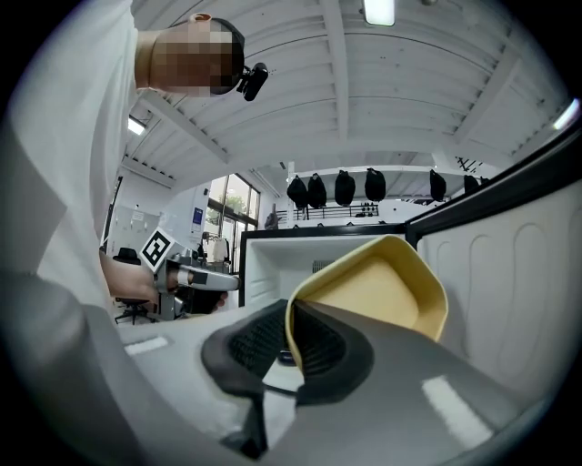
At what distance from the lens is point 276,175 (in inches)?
225.58

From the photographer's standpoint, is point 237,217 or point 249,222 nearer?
point 237,217

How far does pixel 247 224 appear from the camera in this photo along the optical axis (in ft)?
19.081

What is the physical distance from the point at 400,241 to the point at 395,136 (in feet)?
7.508

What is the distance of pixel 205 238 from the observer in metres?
3.693

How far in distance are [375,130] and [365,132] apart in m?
0.159

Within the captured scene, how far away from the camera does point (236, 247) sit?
5.158 metres

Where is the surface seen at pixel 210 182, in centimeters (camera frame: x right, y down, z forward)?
(-251.0, -151.8, 375.2)

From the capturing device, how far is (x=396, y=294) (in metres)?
0.138

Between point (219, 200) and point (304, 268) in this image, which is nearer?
point (304, 268)

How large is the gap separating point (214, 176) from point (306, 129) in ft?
6.125

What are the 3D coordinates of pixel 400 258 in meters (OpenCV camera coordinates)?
(0.134, 0.033, 0.142)

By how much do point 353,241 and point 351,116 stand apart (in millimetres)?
1967

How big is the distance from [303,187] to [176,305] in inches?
38.33

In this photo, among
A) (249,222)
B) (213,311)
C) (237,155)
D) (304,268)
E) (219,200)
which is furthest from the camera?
(249,222)

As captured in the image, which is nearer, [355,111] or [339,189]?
[339,189]

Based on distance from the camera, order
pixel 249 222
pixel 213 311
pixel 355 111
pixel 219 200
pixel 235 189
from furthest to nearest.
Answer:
1. pixel 249 222
2. pixel 235 189
3. pixel 219 200
4. pixel 355 111
5. pixel 213 311

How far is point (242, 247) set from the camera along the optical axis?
0.356 metres

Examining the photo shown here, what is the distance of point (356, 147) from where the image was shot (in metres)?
1.627

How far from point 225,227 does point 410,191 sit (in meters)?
5.077

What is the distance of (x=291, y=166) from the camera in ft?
3.734

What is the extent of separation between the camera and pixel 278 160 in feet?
6.348

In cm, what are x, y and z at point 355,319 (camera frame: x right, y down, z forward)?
(4.1, 5.6, 7.5)
